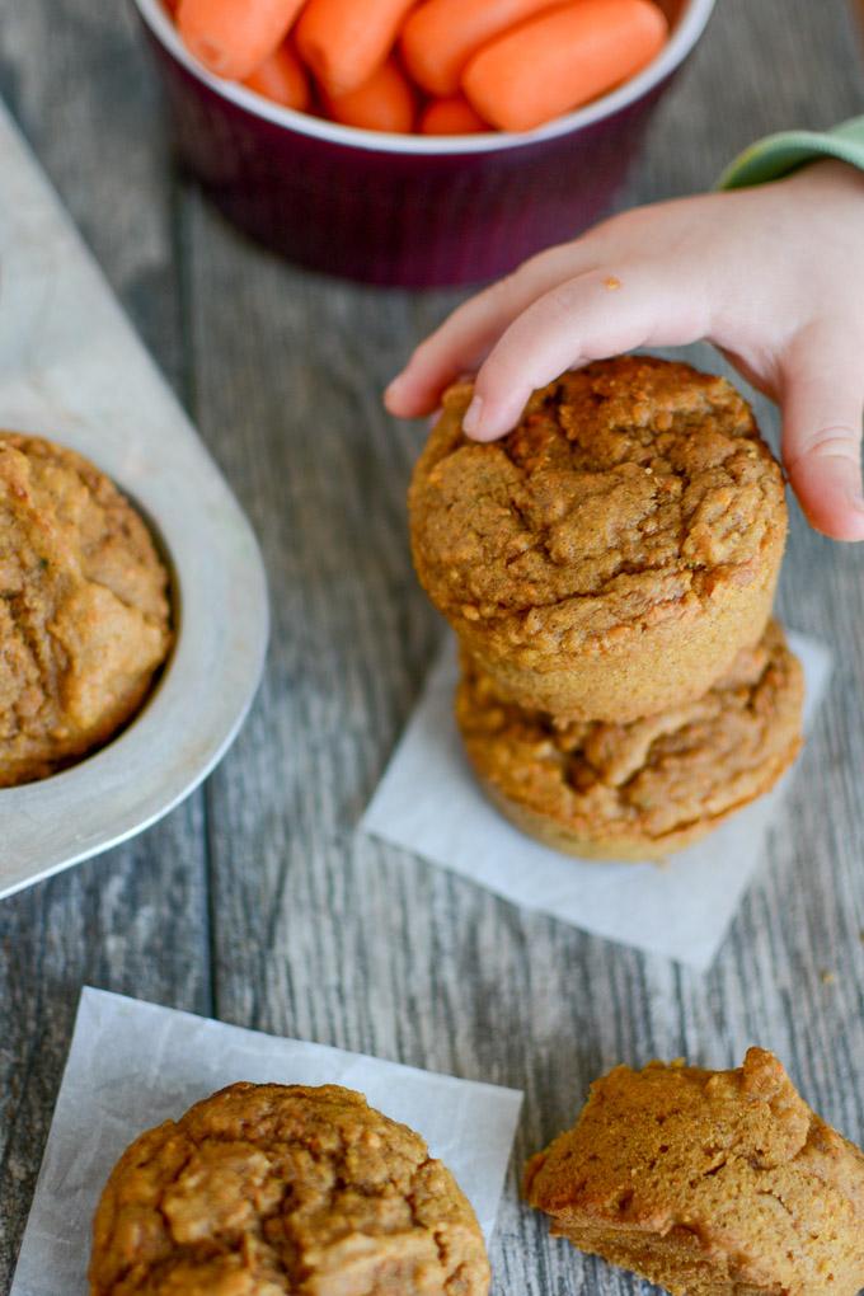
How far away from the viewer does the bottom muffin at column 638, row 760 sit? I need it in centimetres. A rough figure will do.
39
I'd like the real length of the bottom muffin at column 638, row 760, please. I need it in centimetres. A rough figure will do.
7
